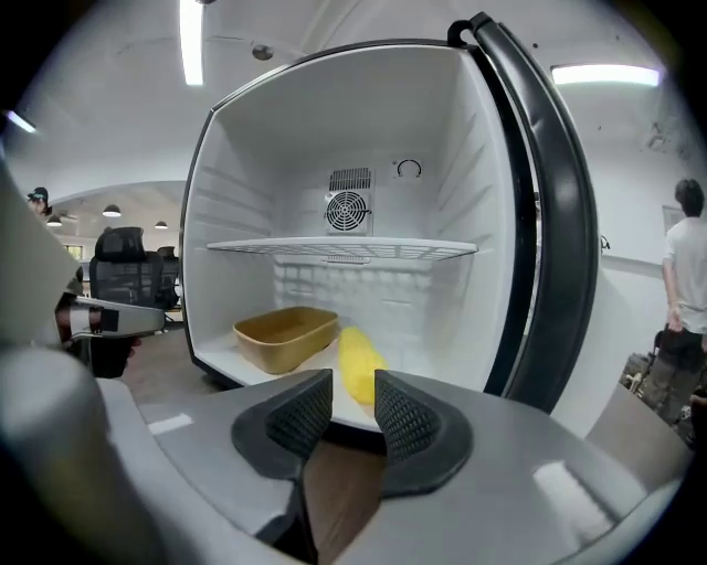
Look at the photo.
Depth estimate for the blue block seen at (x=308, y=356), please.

I'd need a view that shows the blue block, and this one doesn't.

Looking at this photo, what's the depth of the surface at (x=266, y=224)?

34.0 cm.

Distance of the tray seen at (x=285, y=334) from the lens?

Roughly 30.2 cm.

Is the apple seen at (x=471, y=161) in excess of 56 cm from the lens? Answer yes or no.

This photo doesn't show any apple.

what depth is the surface at (x=365, y=297) at

33.5 cm, roughly.

